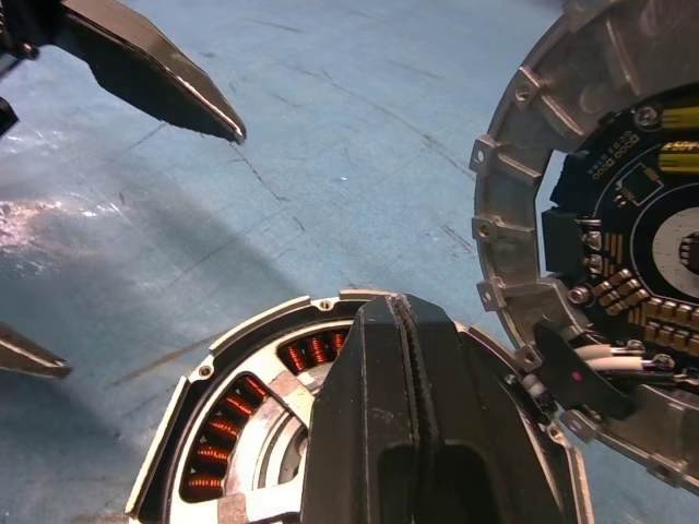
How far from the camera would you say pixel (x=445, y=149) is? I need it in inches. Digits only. 8.9
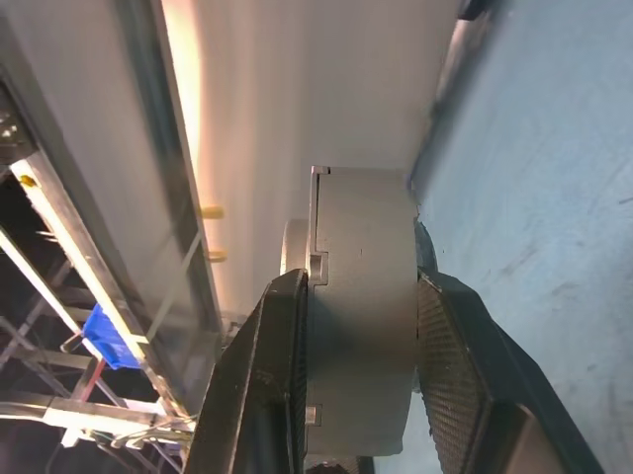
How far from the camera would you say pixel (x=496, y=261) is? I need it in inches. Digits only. 12.0
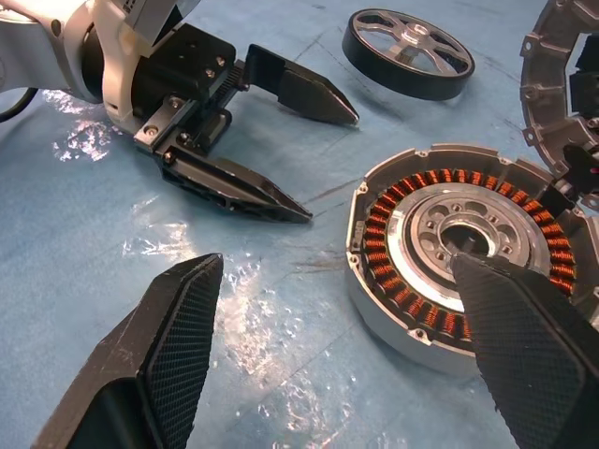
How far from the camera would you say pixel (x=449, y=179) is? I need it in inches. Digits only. 6.5
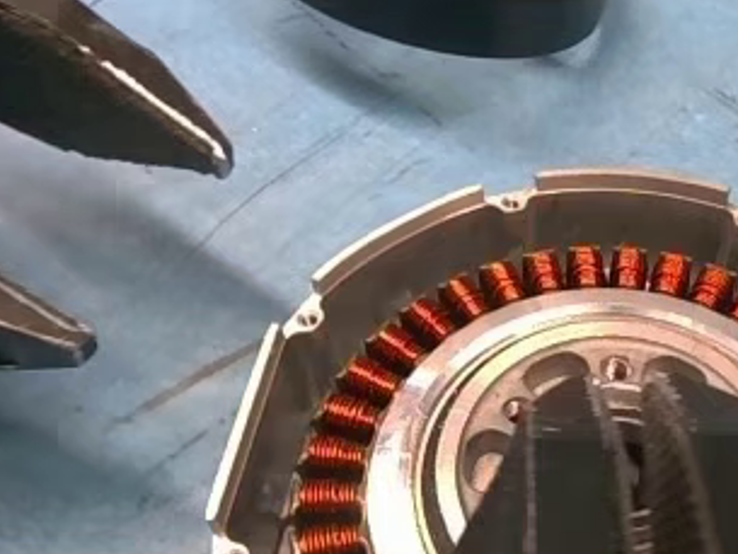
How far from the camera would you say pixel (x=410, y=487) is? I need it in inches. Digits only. 4.6
